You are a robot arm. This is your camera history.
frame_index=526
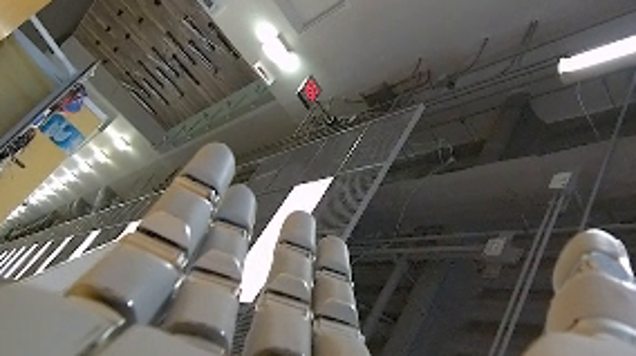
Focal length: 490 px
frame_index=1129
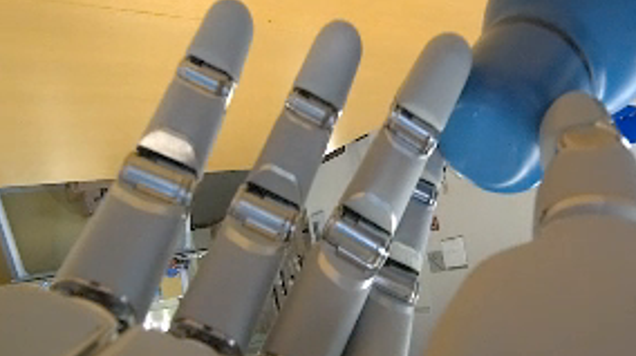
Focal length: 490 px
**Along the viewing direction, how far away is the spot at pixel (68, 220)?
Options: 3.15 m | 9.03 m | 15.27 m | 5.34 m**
5.34 m

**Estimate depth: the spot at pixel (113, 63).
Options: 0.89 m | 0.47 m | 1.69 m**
0.89 m

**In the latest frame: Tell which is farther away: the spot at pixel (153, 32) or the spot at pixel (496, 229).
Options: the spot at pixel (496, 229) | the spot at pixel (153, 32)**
the spot at pixel (496, 229)

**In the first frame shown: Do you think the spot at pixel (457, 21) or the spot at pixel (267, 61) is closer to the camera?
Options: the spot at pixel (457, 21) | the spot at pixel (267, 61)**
the spot at pixel (457, 21)

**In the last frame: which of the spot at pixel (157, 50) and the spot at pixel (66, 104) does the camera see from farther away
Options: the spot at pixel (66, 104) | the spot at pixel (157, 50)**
the spot at pixel (66, 104)

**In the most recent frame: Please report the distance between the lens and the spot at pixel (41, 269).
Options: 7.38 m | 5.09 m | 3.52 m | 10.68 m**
5.09 m

